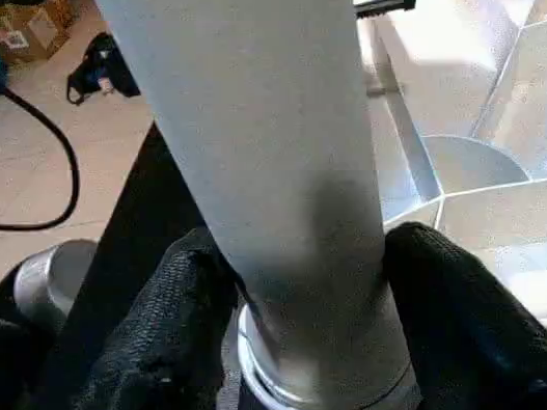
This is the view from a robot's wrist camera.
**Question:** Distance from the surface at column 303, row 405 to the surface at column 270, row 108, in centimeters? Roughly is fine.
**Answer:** It's about 9 cm.

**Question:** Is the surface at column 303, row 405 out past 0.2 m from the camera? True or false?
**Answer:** False.

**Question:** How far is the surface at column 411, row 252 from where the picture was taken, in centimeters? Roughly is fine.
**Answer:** 9 cm, roughly.

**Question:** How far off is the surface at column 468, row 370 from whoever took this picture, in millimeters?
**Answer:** Close to 69 mm.

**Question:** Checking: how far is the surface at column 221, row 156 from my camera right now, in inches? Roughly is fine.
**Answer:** Somewhere near 3 in.

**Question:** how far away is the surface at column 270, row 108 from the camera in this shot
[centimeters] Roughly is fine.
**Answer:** That's 6 cm.

